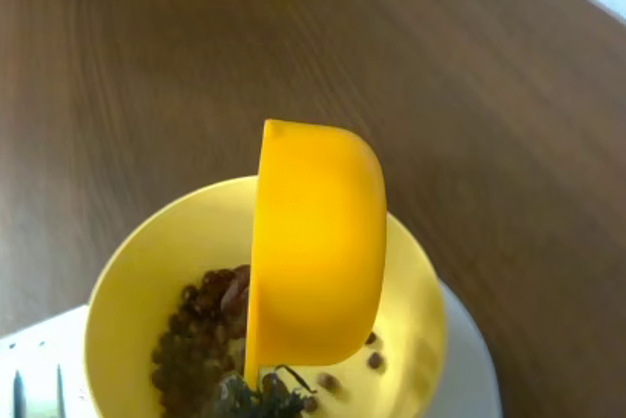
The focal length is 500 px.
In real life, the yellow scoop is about 0.06 metres long.
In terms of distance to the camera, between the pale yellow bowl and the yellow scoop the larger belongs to the pale yellow bowl.
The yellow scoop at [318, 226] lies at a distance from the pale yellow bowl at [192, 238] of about 0.11 metres.
